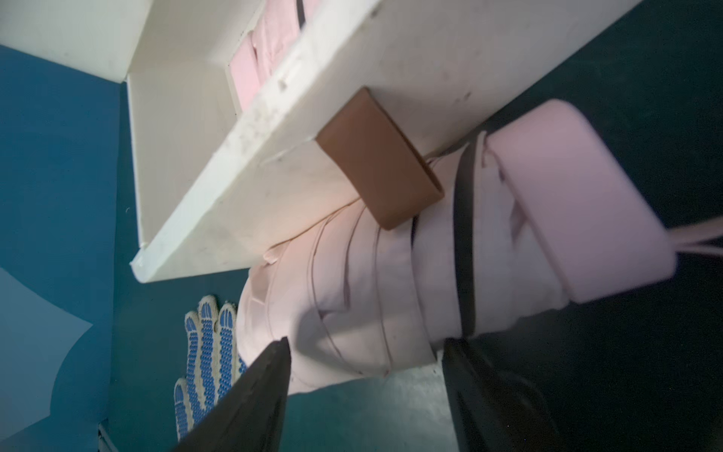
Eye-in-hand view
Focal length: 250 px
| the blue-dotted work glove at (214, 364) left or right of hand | left |
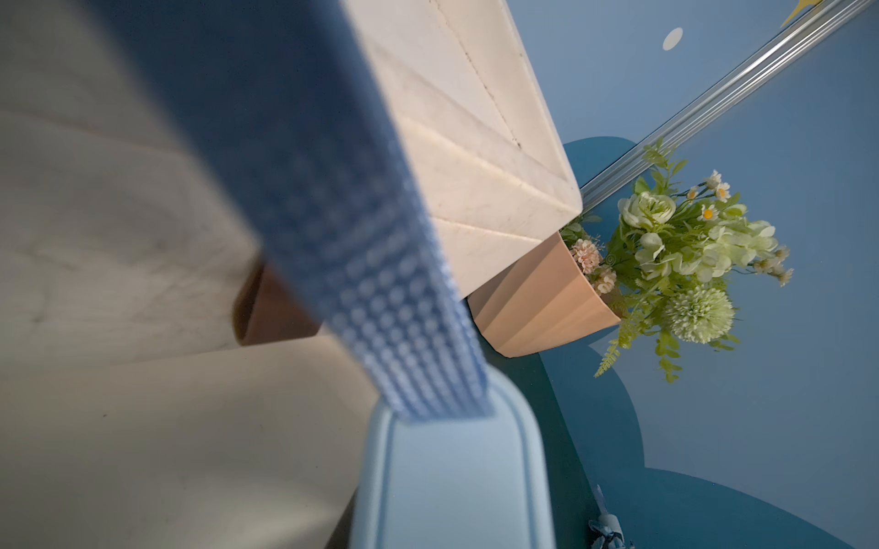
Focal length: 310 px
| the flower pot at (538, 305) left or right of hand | right |
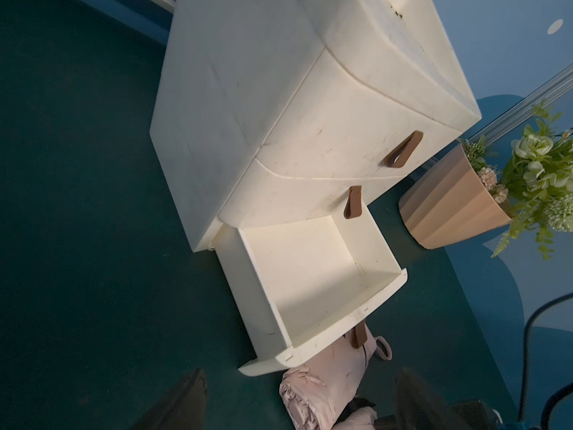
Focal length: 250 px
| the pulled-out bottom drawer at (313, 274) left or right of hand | right |
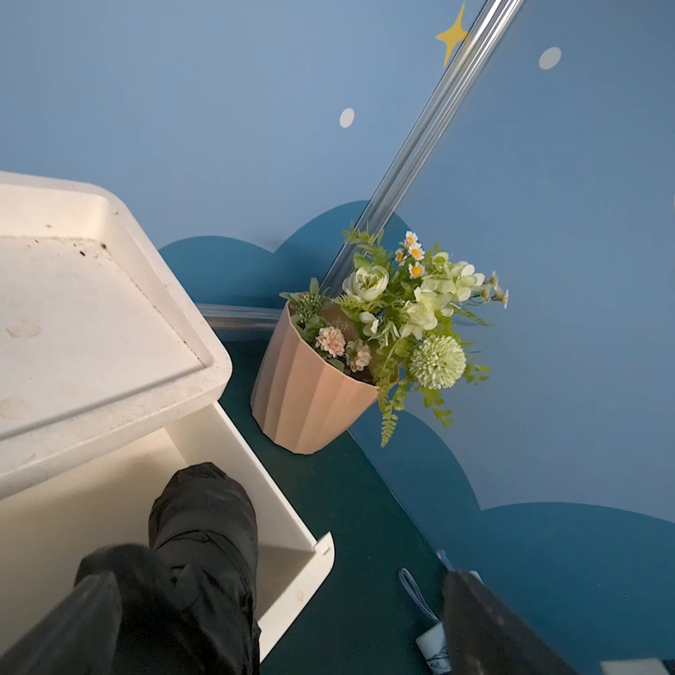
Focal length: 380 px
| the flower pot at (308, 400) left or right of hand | right |
